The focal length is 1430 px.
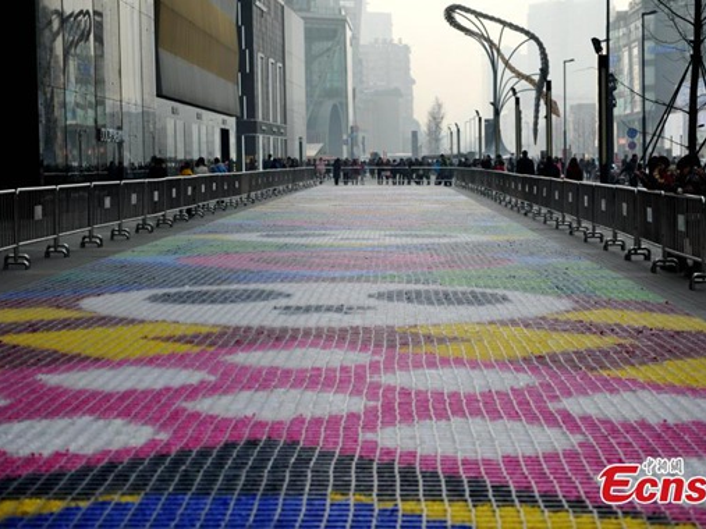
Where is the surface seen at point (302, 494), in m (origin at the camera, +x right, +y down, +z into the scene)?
(-0.23, 1.06, 6.58)

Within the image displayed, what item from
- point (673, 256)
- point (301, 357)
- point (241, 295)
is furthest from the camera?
point (673, 256)

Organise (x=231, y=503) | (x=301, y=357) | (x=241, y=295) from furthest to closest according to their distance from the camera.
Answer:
(x=241, y=295) → (x=301, y=357) → (x=231, y=503)

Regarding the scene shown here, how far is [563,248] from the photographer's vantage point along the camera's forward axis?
24.3 meters

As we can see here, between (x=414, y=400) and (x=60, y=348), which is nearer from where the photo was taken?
(x=414, y=400)

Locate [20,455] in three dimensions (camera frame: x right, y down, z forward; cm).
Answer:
(-175, 100, 751)

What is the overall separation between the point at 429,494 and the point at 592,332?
6260 millimetres

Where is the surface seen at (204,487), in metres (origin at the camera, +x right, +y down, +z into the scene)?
(-0.70, 1.05, 6.73)

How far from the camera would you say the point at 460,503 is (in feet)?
21.0

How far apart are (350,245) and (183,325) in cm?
1190

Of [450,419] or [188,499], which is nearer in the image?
[188,499]

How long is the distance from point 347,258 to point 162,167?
15.8 m

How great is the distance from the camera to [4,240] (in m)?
20.9

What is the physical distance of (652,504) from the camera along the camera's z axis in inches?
251

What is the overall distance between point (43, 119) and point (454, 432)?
103ft

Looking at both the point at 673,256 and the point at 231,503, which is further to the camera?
the point at 673,256

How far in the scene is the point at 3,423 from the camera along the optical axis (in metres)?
8.42

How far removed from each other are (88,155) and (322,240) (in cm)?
1811

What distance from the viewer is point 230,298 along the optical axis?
15780mm

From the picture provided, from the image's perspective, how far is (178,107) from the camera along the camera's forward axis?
65.8m

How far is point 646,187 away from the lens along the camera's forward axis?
22937 millimetres

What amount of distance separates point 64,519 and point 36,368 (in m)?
4.66

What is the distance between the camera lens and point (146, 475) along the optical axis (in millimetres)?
6987
